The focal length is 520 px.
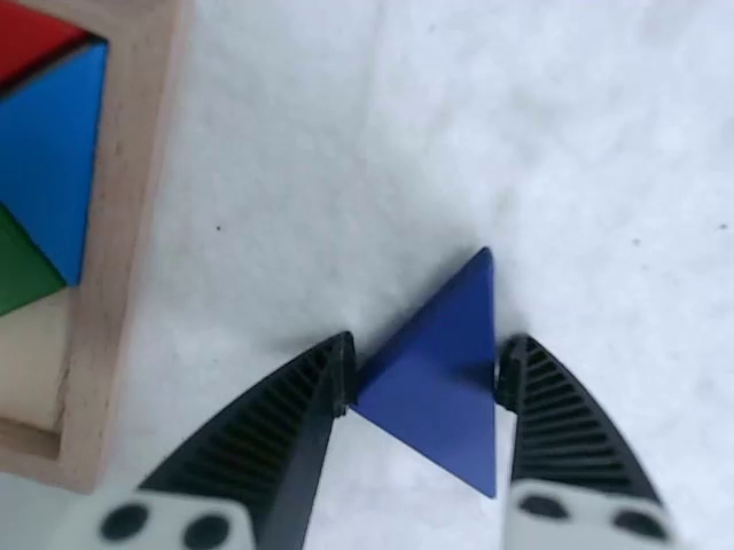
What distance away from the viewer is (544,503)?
0.075 m

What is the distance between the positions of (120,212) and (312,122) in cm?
3.9

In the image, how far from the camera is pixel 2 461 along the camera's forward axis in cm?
12.5

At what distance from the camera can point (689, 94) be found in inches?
3.52

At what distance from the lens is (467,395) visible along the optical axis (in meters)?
0.114

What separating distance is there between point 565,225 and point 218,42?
0.071 meters

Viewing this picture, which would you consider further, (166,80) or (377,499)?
(377,499)

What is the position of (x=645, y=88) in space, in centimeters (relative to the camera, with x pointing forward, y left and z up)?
(8.9, -4.6, 3.2)

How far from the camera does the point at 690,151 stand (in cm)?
9.4

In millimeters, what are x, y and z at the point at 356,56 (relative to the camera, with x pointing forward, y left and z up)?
(88, 4, 37)

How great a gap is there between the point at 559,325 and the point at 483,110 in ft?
0.163

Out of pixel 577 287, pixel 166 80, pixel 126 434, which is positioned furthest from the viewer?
pixel 126 434

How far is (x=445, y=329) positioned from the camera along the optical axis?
105mm

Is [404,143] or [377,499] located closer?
[404,143]

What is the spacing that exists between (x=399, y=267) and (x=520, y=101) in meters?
0.039

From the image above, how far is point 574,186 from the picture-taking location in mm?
98

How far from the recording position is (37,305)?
0.111m
